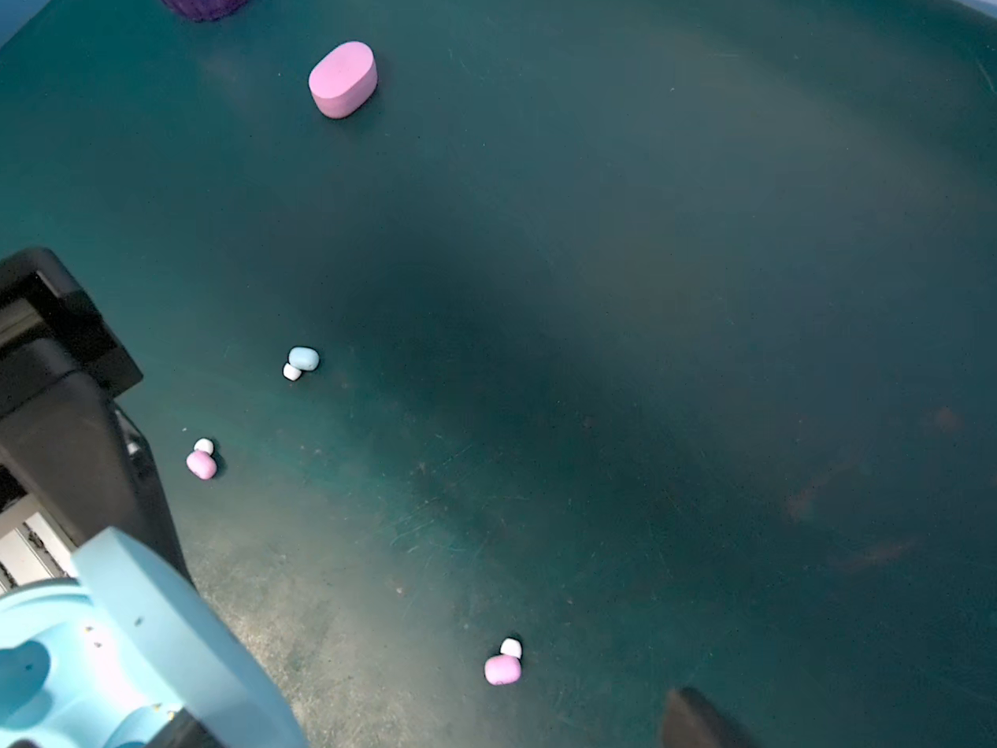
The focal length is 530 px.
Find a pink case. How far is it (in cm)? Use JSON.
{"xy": [341, 81], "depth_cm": 43.5}
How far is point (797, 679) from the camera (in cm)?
31.0
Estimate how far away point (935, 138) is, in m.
0.387
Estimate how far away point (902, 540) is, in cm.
32.2
